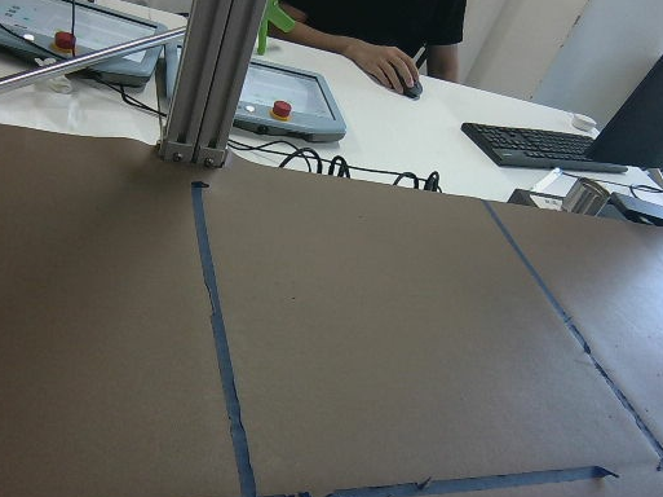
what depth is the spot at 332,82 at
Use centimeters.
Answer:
About 123.5 centimeters from the camera.
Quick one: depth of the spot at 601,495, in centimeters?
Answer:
48.5 centimeters or so.
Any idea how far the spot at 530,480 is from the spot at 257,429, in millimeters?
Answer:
Straight line: 221 millimeters.
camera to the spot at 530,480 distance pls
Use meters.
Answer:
About 0.470 meters.
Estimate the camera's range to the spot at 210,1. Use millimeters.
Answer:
Approximately 530 millimeters.
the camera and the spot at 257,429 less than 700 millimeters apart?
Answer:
Yep.
